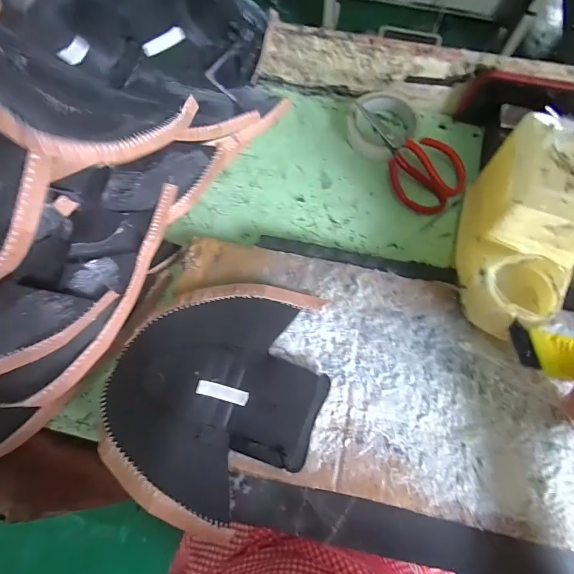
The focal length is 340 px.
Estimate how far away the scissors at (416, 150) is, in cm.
44.8
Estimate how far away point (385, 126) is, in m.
0.45
